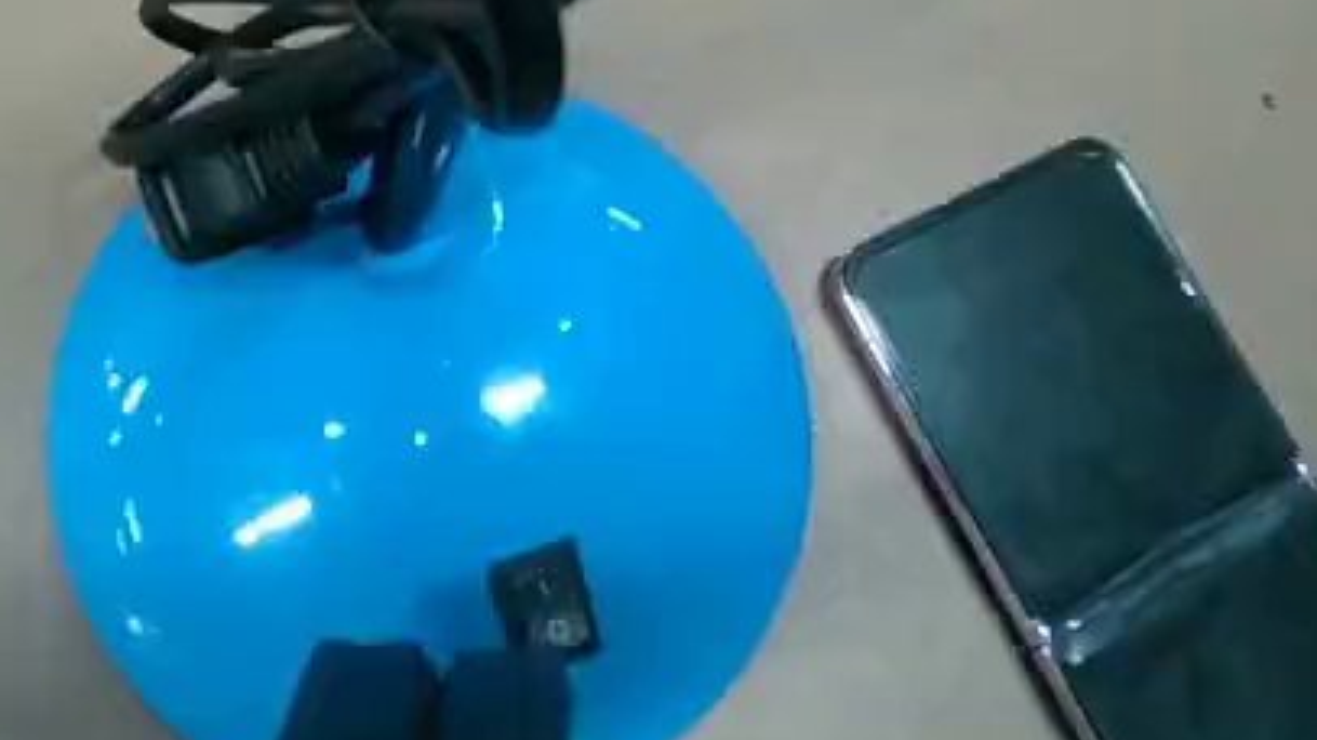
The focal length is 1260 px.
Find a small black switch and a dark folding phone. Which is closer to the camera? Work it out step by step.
Small black switch: at (546, 595), depth ≈ 19.7 cm
Dark folding phone: at (1188, 605), depth ≈ 24.4 cm
Depths: 19.7 < 24.4
Answer: small black switch
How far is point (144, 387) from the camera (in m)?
0.22
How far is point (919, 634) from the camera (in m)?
0.24
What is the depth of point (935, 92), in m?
0.27
